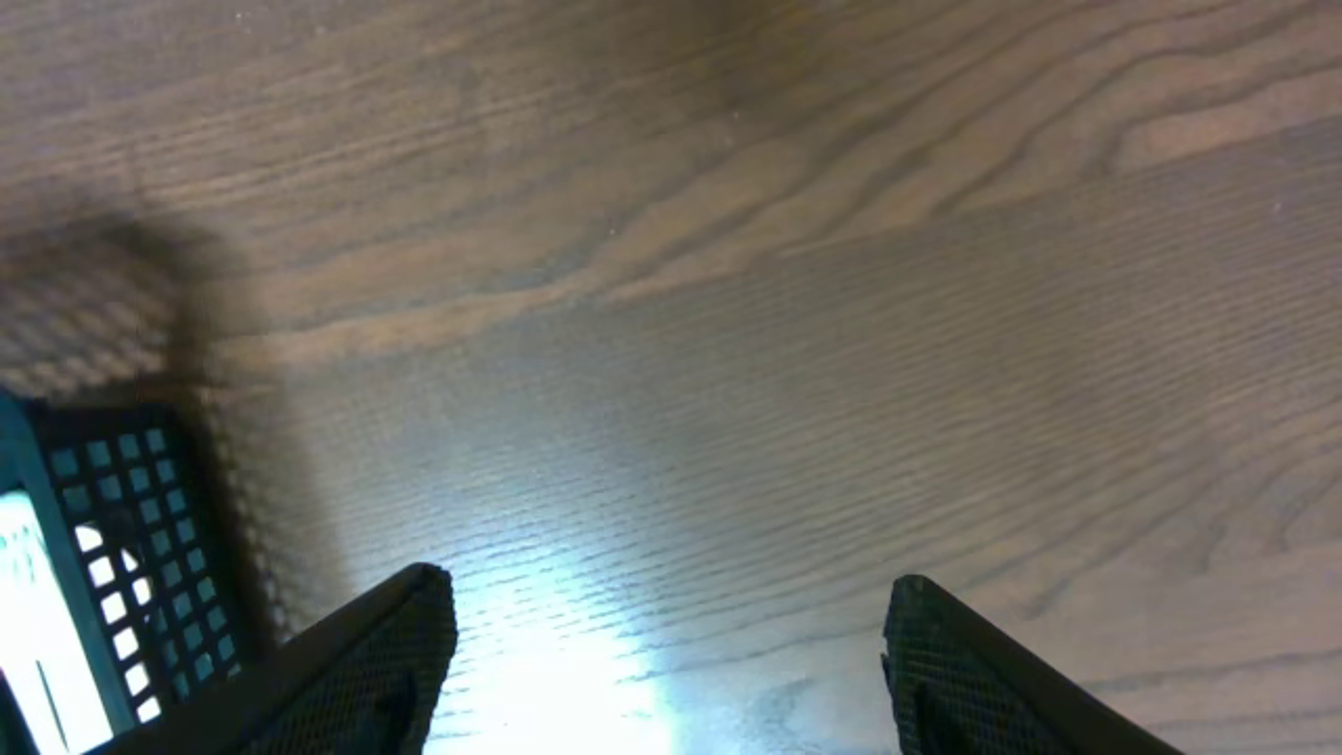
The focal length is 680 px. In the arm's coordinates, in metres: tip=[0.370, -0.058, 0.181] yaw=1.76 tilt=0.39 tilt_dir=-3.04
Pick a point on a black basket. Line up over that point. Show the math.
Black basket: pixel (99, 462)
Spot straight below the gripper: (649, 440)
Gap right in the image ≈ -0.185 m
Gap up in the image ≈ -0.001 m
Image right, in the arm's axes = (cos(yaw), sin(yaw)) = (cos(1.76), sin(1.76)) = (-0.188, 0.982)
Image up, in the arm's axes = (-sin(yaw), cos(yaw)) = (-0.982, -0.188)
Move = gap right × image right + gap up × image up = -0.185 × (-0.188, 0.982) + (-0.001) × (-0.982, -0.188) = (0.036, -0.181) m
Target = tip + move = (0.370, -0.058) + (0.036, -0.181) = (0.406, -0.239) m
Length of the move = √(0.036² + (-0.181)²) = 0.185 m
Already lined up (within 0.02 m)? 0.185 ≥ 0.02, so no
